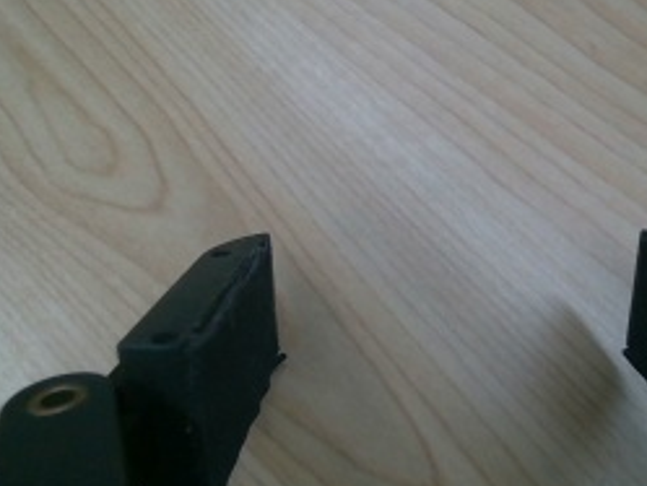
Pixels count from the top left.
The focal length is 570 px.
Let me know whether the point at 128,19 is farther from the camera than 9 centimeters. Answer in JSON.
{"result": true}

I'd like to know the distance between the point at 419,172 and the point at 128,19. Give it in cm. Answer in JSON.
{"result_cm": 8.0}

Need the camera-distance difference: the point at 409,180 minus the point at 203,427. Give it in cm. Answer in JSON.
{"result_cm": 5.7}

